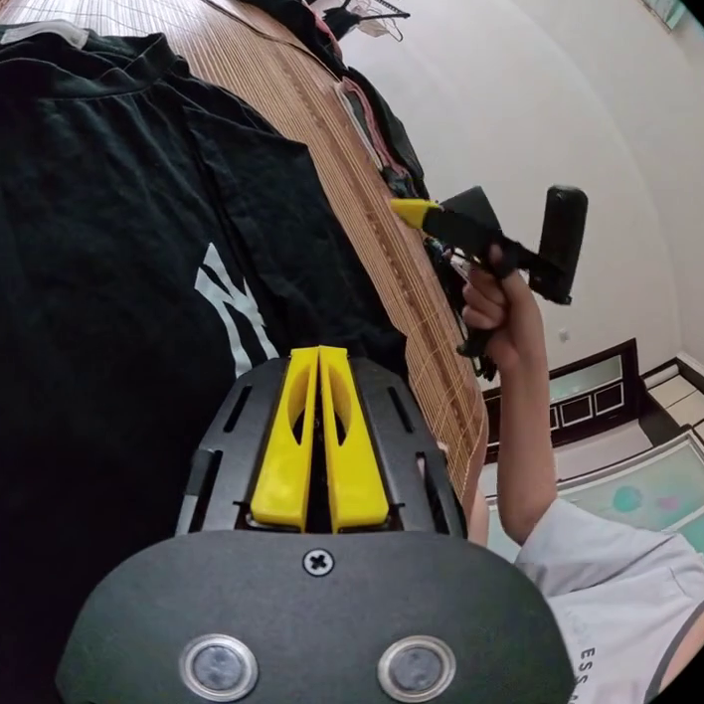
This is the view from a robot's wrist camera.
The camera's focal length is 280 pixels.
ok so the spot at pixel (415,439) and the spot at pixel (264,525), which one is further away from the camera in this shot
Answer:
spot at pixel (415,439)
depth of the spot at pixel (268,450)
(Unit: mm) Digits only.
Answer:
76
Guess how far the spot at pixel (368,556) is from the lens. (Unit: mm) Digits only.
Answer:
48
Give the 3D distance separating the spot at pixel (268,450) and the spot at pixel (232,560). (Unit: mm) Digits only.
Answer:
35
How far away from the viewer does the spot at pixel (232,560) sit, in mm? Digits only.
Answer:
43
The spot at pixel (234,469) and the spot at pixel (256,582): which one is nearer to the camera?
Answer:
spot at pixel (256,582)
What distance separates the spot at pixel (264,525) from the spot at pixel (368,556), in mm? Digits only.
Answer:
29
